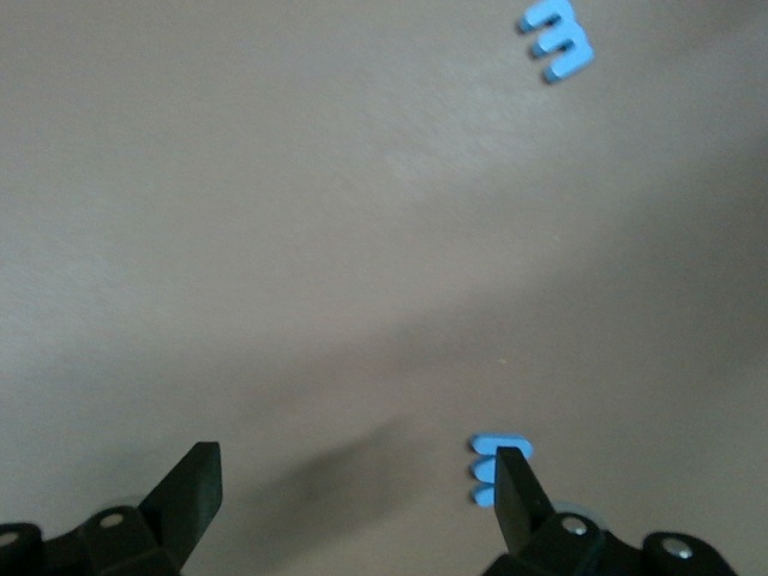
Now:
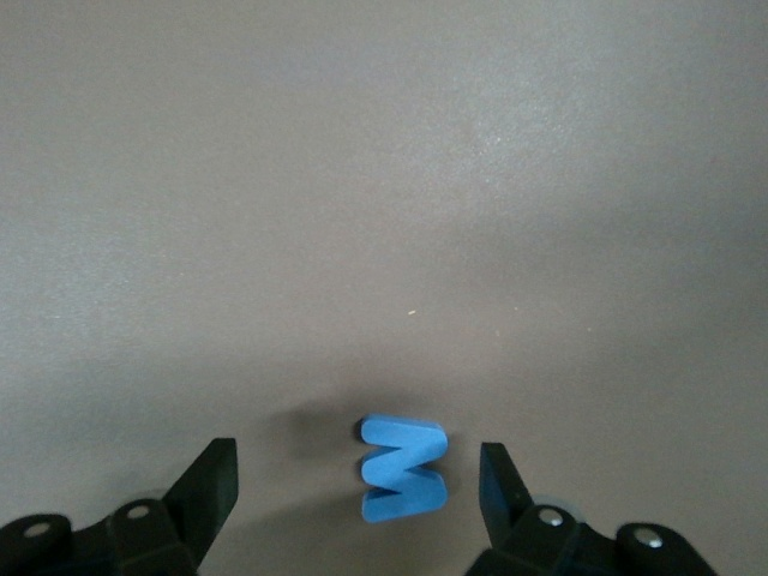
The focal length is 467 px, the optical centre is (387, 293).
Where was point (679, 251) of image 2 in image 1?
[673, 305]
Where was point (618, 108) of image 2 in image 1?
[631, 212]
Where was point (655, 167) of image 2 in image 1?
[656, 250]
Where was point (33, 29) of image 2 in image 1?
[233, 183]
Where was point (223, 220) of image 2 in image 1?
[372, 308]
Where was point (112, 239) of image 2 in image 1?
[294, 327]
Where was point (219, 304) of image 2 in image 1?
[371, 367]
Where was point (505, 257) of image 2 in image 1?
[561, 319]
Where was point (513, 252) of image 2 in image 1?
[566, 315]
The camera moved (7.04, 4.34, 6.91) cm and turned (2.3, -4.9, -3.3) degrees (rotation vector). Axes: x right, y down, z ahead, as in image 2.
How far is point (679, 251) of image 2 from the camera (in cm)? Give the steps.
Same point in image 1: (673, 305)
Lens distortion: small
Without the rotation = (673, 305) rotated by (-2.3, 4.9, 3.3) degrees = (730, 344)
Shift in y = 344 - 251 = 93 px
Pixels from centre = 344 - 293 = 51 px
Depth = (focal length × move down - pixels from centre × move ahead) / shift = (467 × 4.34 - 51 × 6.91) / 93 = (2026.78 - 352.41) / 93 = 1674.37 / 93 = 18.0 cm
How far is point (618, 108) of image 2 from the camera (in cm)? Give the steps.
Same point in image 1: (631, 212)
Lens distortion: small
Without the rotation = (631, 212) rotated by (-2.3, 4.9, 3.3) degrees = (687, 244)
Shift in y = 244 - 108 = 136 px
Pixels from centre = 244 - 293 = -49 px
Depth = (focal length × move down - pixels from centre × move ahead) / shift = (467 × 4.34 - (-49) × 6.91) / 136 = (2026.78 - (-338.59)) / 136 = 2365.37 / 136 = 17.4 cm
